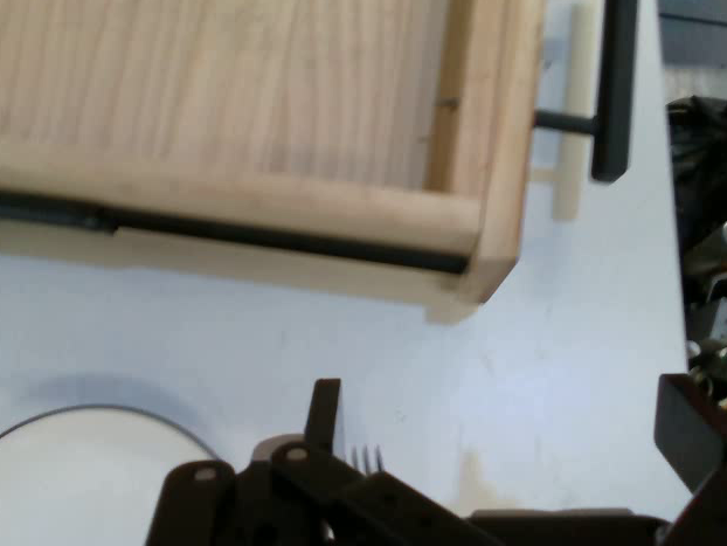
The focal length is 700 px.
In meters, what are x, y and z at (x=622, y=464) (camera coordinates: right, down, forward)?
(0.141, 0.105, 0.388)

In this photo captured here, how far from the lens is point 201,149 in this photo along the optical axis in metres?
0.43

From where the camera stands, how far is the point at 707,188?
81.7 cm

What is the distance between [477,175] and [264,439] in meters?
0.19

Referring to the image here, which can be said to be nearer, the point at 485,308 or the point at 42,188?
the point at 42,188

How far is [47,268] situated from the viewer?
0.43m

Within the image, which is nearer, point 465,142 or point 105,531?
point 465,142

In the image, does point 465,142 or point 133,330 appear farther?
point 133,330

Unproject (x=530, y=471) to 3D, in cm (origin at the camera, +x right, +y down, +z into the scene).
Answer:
(9.1, 10.9, 38.8)

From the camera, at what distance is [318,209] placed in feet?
1.04

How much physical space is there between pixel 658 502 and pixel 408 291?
17.6 centimetres

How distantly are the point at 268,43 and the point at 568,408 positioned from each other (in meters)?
0.28

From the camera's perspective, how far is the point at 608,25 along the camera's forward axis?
0.39m

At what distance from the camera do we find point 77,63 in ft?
1.44

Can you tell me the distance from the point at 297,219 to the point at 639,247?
8.40 inches

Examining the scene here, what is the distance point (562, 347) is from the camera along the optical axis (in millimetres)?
405

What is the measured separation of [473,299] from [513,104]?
11.7 centimetres

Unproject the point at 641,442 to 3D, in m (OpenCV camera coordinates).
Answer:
(0.152, 0.093, 0.390)

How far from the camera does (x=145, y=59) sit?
1.438ft

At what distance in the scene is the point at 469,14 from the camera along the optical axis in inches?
13.88

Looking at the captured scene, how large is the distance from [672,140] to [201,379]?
2.204ft
